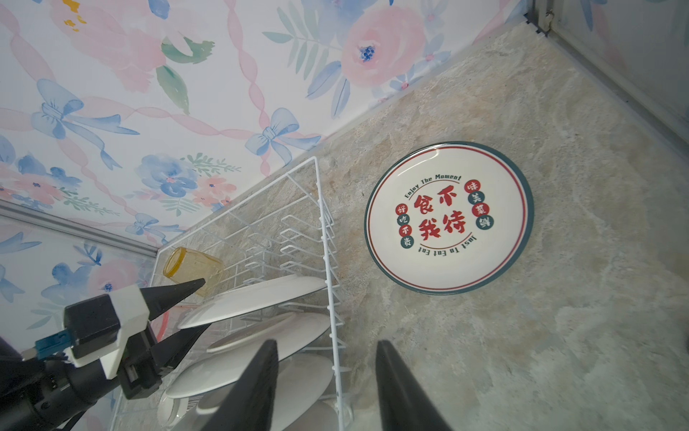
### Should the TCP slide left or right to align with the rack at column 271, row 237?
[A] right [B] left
[B] left

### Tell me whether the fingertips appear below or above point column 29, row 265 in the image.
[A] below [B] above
[A] below

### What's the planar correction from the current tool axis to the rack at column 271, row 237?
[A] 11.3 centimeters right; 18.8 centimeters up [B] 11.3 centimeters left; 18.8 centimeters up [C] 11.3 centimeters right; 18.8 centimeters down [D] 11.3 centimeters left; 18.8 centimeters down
[D] 11.3 centimeters left; 18.8 centimeters down

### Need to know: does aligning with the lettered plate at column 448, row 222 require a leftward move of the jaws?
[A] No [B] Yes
[A] No

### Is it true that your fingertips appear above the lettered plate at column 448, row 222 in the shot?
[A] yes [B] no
[B] no

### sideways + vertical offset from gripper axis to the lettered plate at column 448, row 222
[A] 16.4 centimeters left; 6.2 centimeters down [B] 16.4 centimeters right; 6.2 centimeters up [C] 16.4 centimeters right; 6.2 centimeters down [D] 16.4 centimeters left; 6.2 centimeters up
[C] 16.4 centimeters right; 6.2 centimeters down

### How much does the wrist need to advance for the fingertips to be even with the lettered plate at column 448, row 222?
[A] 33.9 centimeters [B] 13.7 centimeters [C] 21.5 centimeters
[C] 21.5 centimeters

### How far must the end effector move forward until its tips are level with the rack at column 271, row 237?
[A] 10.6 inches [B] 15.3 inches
[B] 15.3 inches

